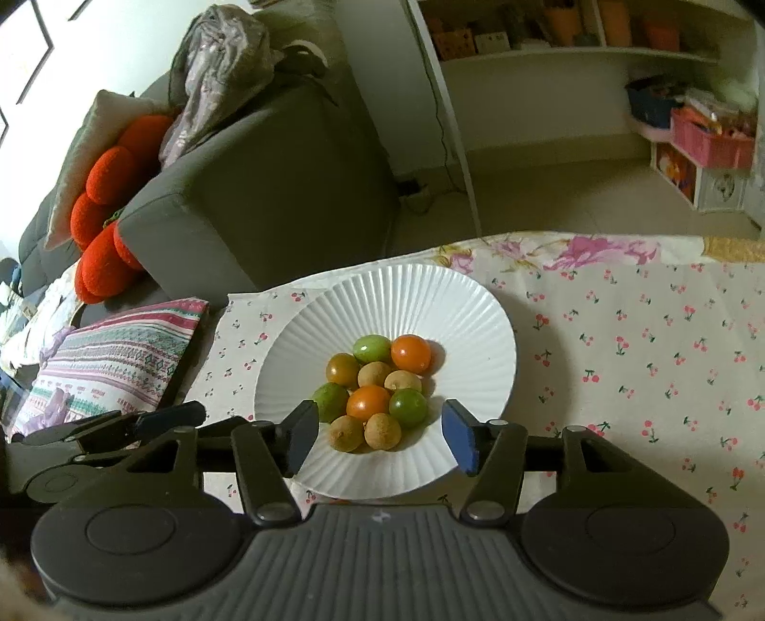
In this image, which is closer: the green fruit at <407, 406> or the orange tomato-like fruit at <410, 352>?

green fruit

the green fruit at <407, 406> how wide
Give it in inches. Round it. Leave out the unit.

1

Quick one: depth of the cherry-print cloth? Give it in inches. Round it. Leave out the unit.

10

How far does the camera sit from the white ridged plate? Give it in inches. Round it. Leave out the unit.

12

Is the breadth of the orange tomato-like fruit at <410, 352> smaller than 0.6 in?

no

